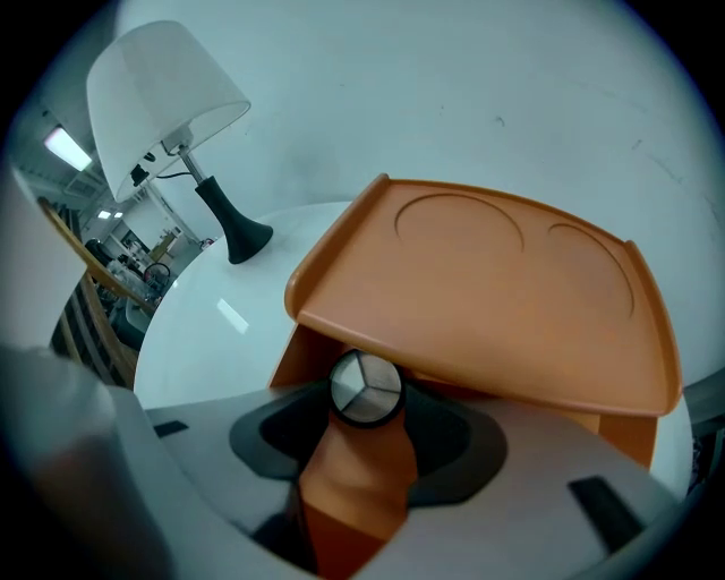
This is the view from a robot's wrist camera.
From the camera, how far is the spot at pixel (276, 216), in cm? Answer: 31.6 cm
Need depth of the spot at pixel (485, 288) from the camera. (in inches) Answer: 2.7 in
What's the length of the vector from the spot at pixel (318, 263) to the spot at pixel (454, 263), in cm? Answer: 7.0 cm
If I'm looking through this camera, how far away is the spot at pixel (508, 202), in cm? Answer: 9.7 cm
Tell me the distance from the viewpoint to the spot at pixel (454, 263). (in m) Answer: 0.079 m
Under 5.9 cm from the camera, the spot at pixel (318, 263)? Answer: no
